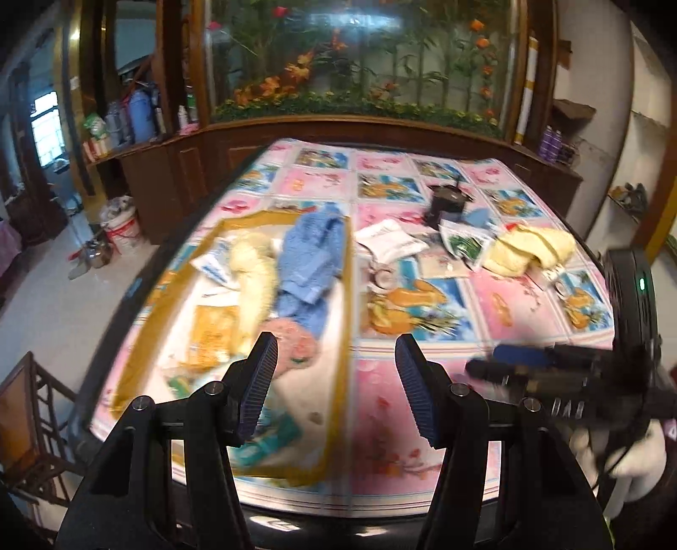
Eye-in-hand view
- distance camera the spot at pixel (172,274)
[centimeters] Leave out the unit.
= 29.4
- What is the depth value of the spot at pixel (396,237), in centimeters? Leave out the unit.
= 33.8
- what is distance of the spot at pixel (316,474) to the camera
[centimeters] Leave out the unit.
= 12.0
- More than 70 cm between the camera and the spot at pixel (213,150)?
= yes
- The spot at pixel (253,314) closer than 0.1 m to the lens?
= no
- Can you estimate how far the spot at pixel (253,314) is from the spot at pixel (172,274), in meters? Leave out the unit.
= 0.169
